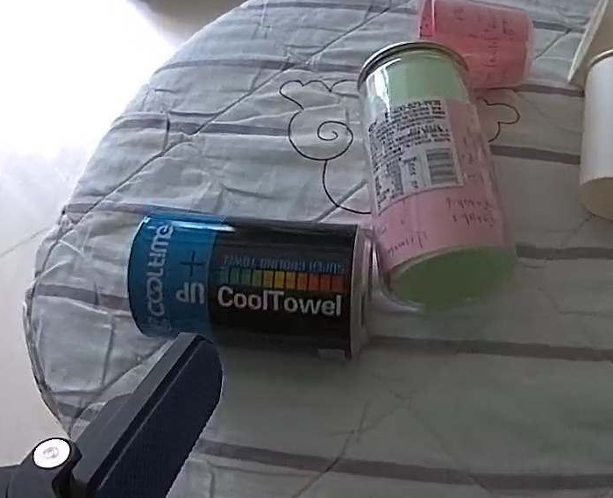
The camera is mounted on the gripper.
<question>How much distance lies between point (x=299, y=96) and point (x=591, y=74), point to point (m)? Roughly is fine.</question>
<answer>Approx. 0.19 meters</answer>
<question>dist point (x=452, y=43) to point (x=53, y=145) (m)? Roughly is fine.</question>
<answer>Approx. 1.34 meters</answer>
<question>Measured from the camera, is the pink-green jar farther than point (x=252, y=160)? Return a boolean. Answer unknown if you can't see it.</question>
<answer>False</answer>
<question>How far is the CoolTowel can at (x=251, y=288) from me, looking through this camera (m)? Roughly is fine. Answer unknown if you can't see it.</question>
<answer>Approx. 0.24 meters</answer>
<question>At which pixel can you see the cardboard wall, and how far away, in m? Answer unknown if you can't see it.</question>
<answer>unknown</answer>
